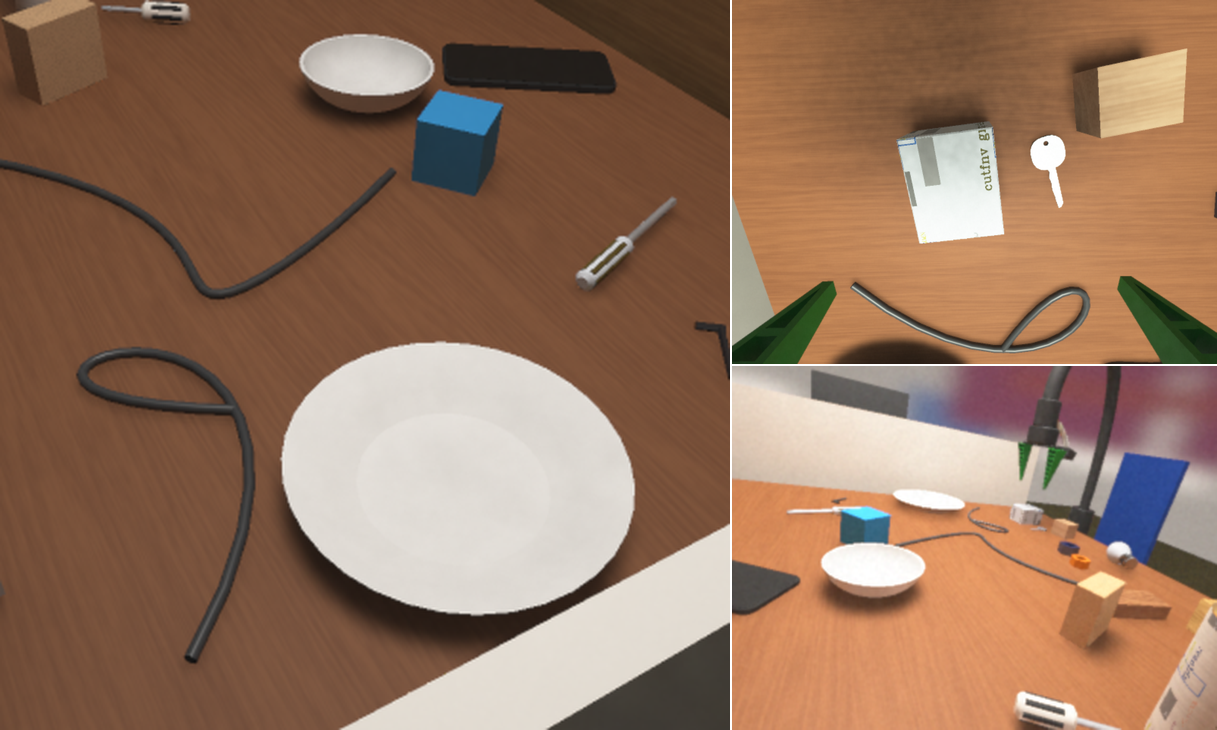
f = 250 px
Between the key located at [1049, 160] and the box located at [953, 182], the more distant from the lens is the key.
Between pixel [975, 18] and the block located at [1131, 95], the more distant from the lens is pixel [975, 18].
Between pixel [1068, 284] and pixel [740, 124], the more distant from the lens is pixel [1068, 284].
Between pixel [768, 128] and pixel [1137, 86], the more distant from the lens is pixel [768, 128].
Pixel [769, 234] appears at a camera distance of 212 mm.
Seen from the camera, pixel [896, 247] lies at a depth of 216 mm.
